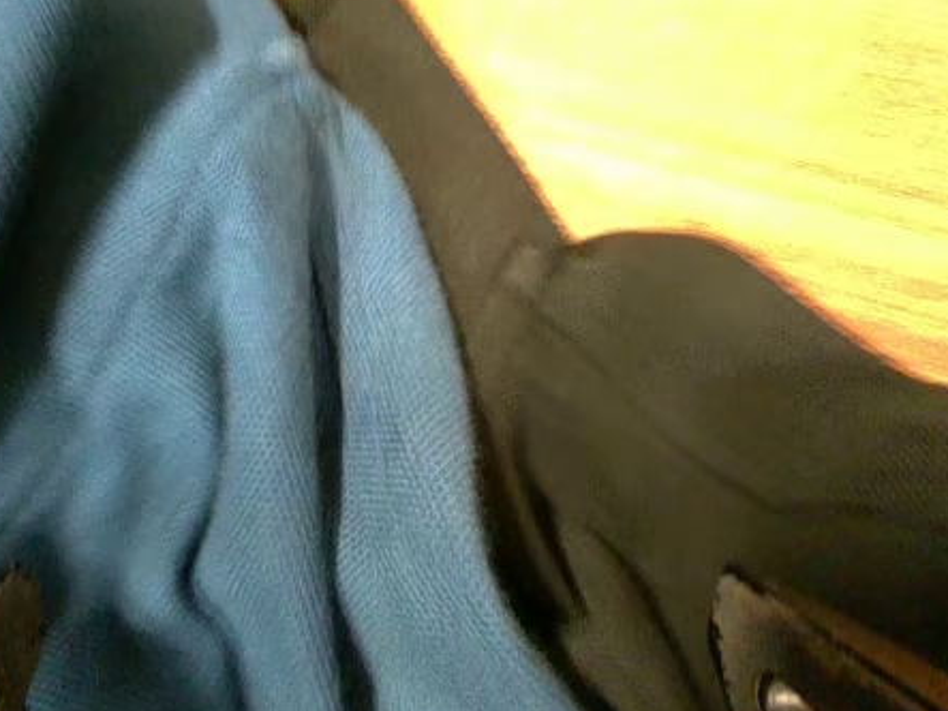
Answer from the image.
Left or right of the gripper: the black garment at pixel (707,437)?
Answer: For the black garment, it's right.
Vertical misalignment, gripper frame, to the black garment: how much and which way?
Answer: I'd say 0.8 centimetres up.
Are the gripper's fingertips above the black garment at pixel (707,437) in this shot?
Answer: No.
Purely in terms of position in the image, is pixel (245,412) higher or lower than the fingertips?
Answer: In the image, pixel (245,412) appears higher than the fingertips.
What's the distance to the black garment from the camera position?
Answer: The depth is 11.8 centimetres.
